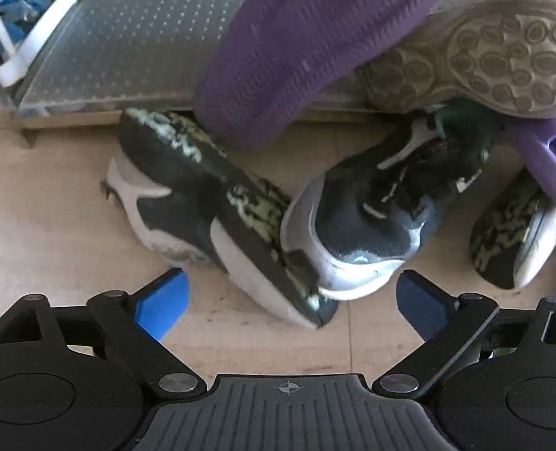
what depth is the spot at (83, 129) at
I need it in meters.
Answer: 0.409
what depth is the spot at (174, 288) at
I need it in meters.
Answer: 0.125
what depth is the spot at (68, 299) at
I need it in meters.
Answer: 0.318
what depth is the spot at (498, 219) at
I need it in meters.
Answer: 0.286
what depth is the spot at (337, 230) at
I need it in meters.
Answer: 0.249
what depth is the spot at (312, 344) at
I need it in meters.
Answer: 0.303
